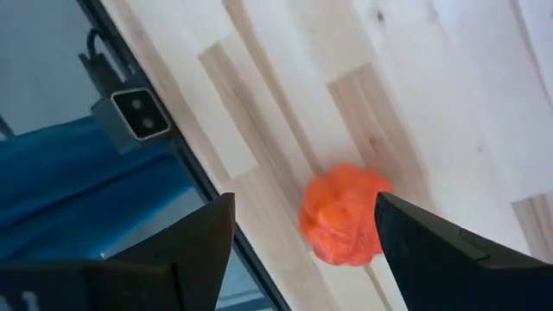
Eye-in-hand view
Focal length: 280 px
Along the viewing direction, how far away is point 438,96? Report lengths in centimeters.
20.9 centimeters
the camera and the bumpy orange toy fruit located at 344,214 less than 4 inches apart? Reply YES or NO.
NO
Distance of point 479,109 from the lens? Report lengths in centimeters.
20.5 centimeters
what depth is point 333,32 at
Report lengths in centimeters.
21.1 centimeters
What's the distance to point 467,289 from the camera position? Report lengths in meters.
0.061 meters
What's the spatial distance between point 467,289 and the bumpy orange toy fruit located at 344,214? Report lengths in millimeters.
137 millimeters
